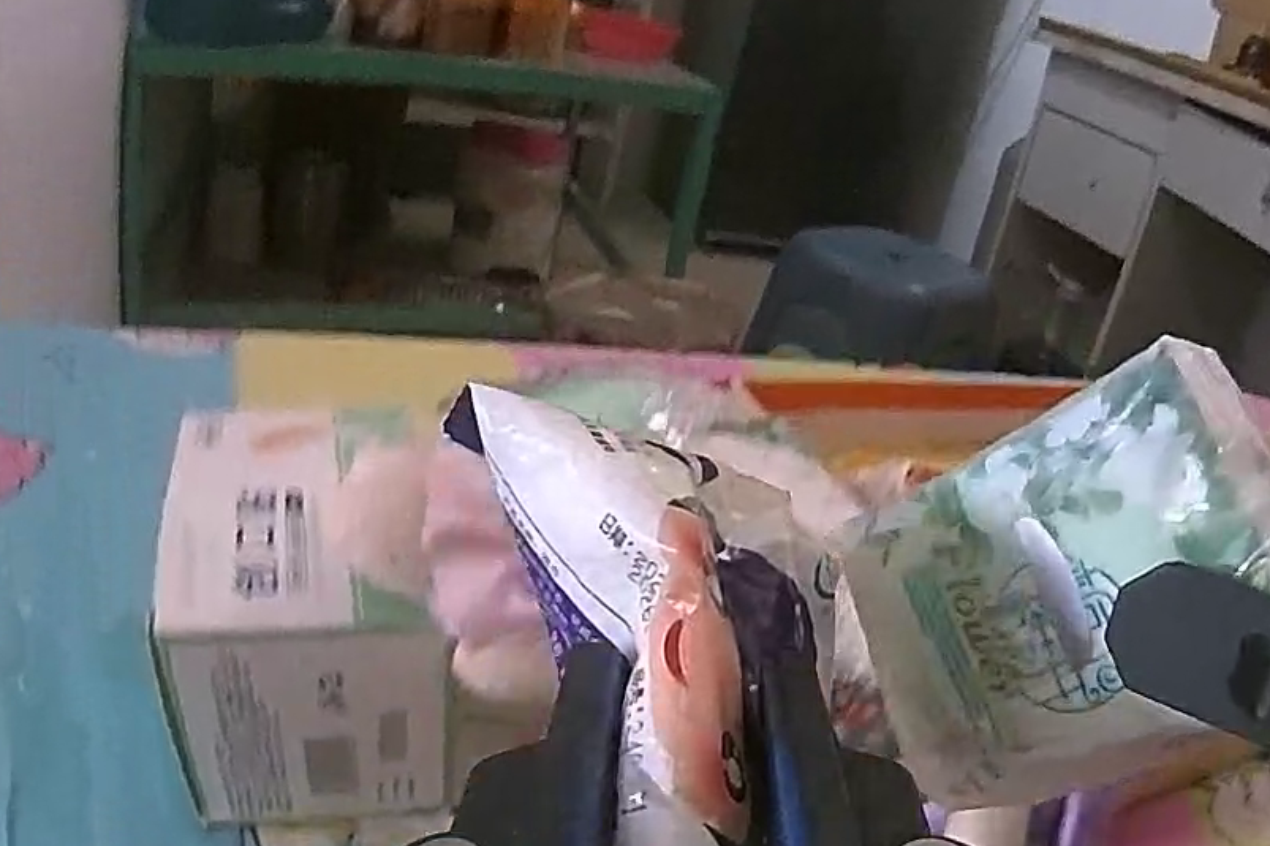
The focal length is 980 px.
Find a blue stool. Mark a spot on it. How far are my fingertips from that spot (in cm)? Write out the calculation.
Where the fingertips would meet: at (697, 673), depth ≈ 13.1 cm
Blue stool: at (878, 298), depth ≈ 122.7 cm
Ahead = object depth - fingertip depth = 122.7 - 13.1 = 109.6 cm
Right of the fingertips ≈ 22.9 cm
Down from the fingertips ≈ -18.9 cm
Total distance = √(ahead² + right² + down²) = √(109.6² + 22.9² + (-18.9)²) = 113.6 cm
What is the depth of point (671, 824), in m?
0.093
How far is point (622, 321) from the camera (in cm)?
113.7
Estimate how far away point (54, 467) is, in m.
0.308
